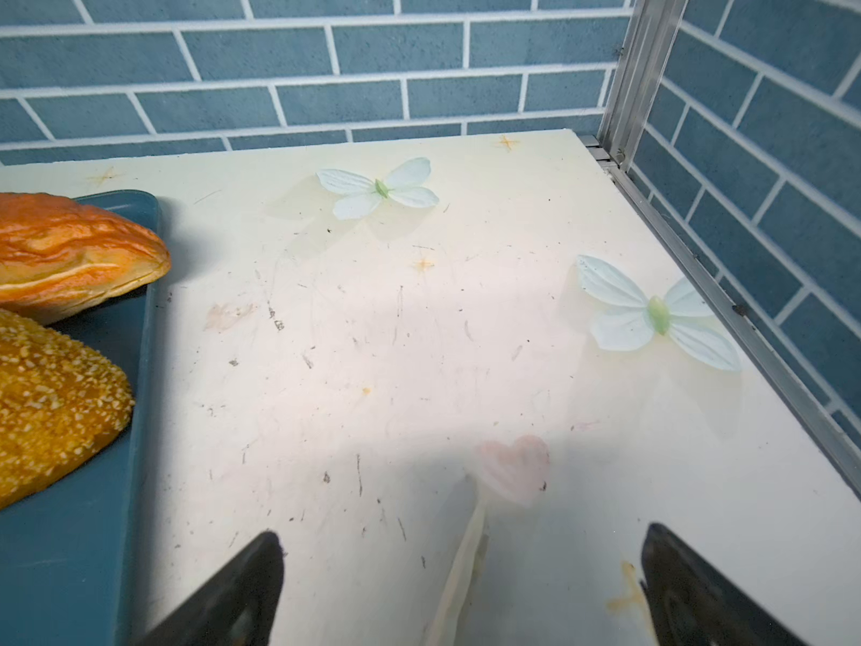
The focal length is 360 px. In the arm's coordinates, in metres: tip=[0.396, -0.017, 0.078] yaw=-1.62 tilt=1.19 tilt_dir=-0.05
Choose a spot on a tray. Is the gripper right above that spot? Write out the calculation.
Tray: at (33, 570)
Spot straight below the gripper: (452, 593)
Gap right in the picture ≈ -0.167 m
Gap up in the picture ≈ 0.007 m
Picture right, in the arm's axes = (cos(yaw), sin(yaw)) = (cos(-1.62), sin(-1.62)) = (-0.049, -0.999)
Picture up, in the arm's axes = (-sin(yaw), cos(yaw)) = (0.999, -0.049)
Move = gap right × picture right + gap up × picture up = -0.167 × (-0.049, -0.999) + 0.007 × (0.999, -0.049) = (0.015, 0.166) m
Goal = tip + move = (0.396, -0.017) + (0.015, 0.166) = (0.411, 0.149) m
Length of the move = √(0.015² + 0.166²) = 0.167 m
Lined up (within 0.02 m)? 0.167 ≥ 0.02, so no
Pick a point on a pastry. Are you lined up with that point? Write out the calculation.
Pastry: at (36, 254)
Spot straight below the gripper: (452, 593)
Gap right in the picture ≈ -0.226 m
Gap up in the picture ≈ 0.139 m
Picture right, in the arm's axes = (cos(yaw), sin(yaw)) = (cos(-1.62), sin(-1.62)) = (-0.049, -0.999)
Picture up, in the arm's axes = (-sin(yaw), cos(yaw)) = (0.999, -0.049)
Move = gap right × picture right + gap up × picture up = -0.226 × (-0.049, -0.999) + 0.139 × (0.999, -0.049) = (0.150, 0.219) m
Goal = tip + move = (0.396, -0.017) + (0.150, 0.219) = (0.546, 0.202) m
Length of the move = √(0.150² + 0.219²) = 0.265 m
Lined up (within 0.02 m)? 0.265 ≥ 0.02, so no
